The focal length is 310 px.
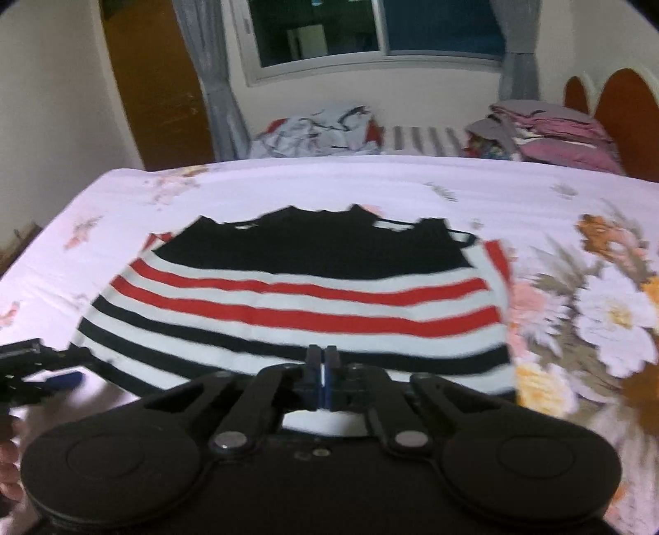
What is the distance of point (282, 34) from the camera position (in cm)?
149.1

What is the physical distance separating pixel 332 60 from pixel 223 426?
203.4 cm

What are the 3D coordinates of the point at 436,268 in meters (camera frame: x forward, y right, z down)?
(0.282, 0.110, -0.011)

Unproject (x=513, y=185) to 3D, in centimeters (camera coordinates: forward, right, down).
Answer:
(40.4, 30.4, -15.1)

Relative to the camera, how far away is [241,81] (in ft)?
5.567

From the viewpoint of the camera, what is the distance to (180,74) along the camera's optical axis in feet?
5.467

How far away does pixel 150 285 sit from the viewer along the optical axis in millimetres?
341

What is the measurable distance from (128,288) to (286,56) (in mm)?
1933

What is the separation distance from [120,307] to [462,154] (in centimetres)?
142.9

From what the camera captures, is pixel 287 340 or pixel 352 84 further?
pixel 352 84

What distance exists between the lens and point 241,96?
69.37 inches

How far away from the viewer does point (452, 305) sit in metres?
0.246

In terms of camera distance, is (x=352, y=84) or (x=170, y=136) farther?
(x=170, y=136)

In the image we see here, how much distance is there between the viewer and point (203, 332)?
0.891 ft

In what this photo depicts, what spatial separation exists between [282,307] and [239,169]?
43.6 centimetres

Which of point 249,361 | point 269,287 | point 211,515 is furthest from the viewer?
point 269,287

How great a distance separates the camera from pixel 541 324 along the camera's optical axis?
0.227 metres
